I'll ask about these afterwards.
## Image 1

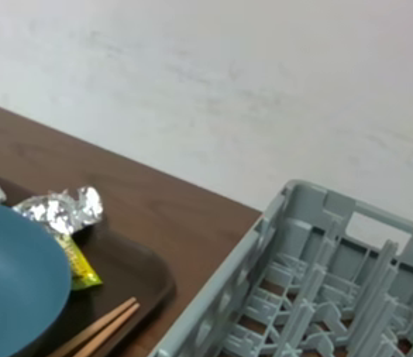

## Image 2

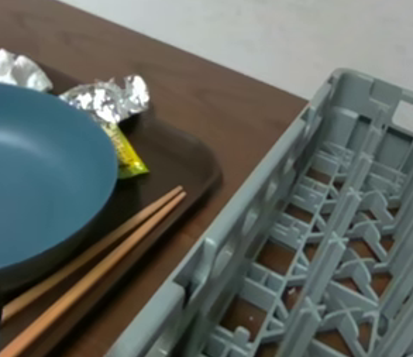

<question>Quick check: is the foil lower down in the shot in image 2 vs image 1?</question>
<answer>No.</answer>
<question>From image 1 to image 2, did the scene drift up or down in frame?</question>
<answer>Up.</answer>
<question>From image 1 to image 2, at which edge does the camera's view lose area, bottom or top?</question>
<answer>Top.</answer>
